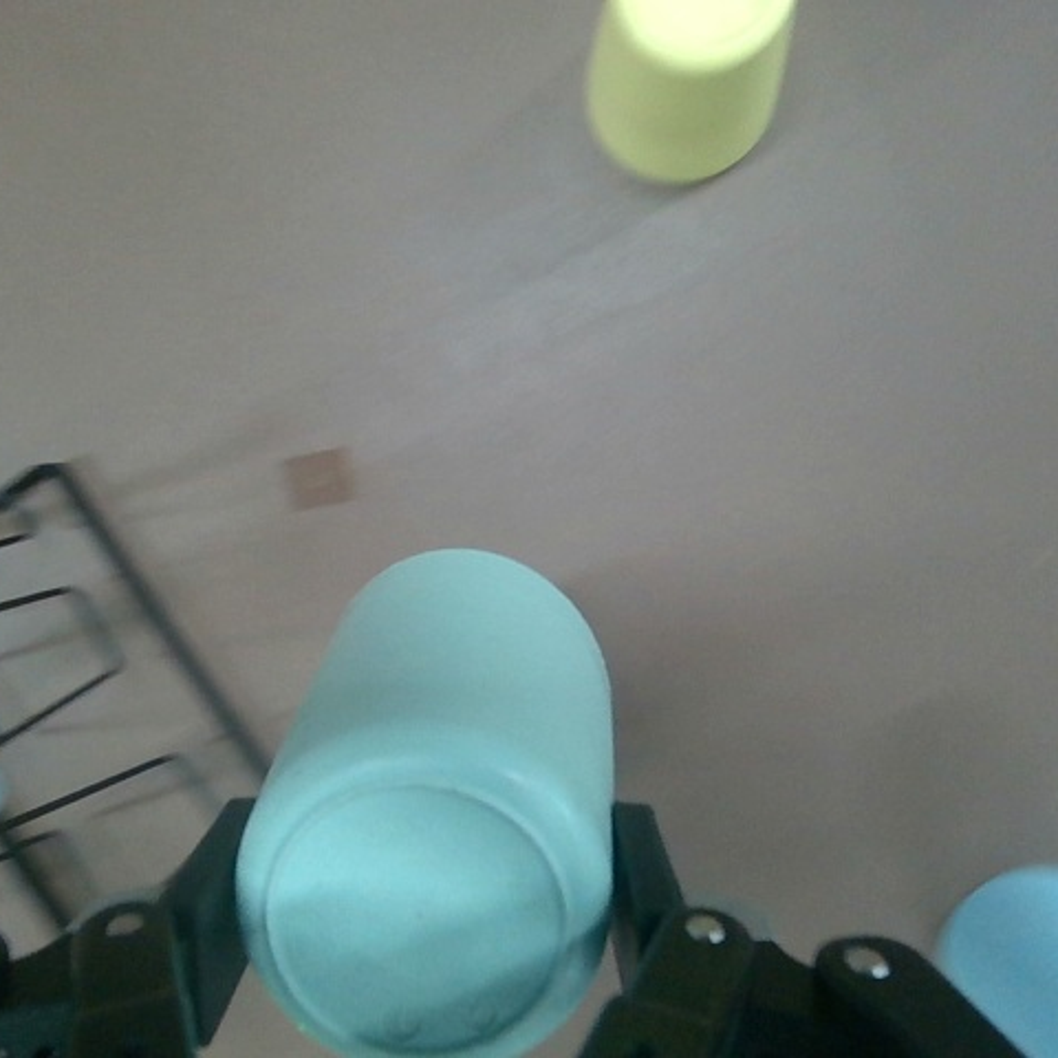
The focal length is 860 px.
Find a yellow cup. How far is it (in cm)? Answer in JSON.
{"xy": [684, 71], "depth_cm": 27.5}
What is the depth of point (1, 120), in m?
0.377
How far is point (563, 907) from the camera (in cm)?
12.3
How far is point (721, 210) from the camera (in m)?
0.347
